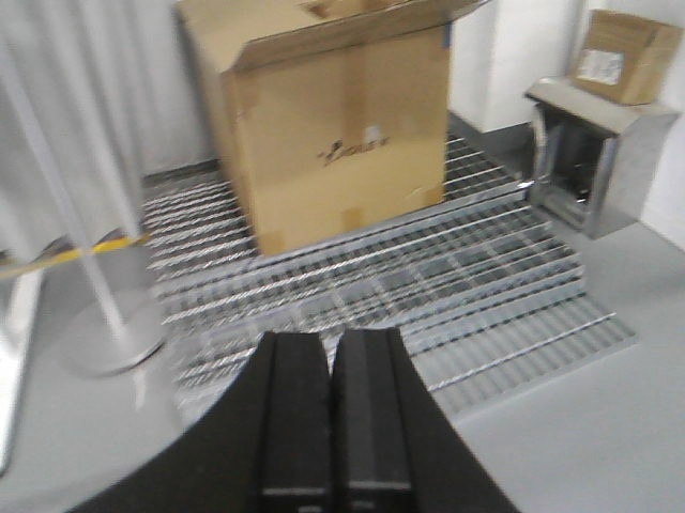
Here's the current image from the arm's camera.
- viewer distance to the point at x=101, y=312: 1.42 meters
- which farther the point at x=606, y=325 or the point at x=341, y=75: The point at x=606, y=325
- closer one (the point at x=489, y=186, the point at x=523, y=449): The point at x=523, y=449
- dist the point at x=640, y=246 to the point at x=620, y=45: 0.54 meters
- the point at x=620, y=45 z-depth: 1.33 meters
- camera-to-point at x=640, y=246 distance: 1.47 meters
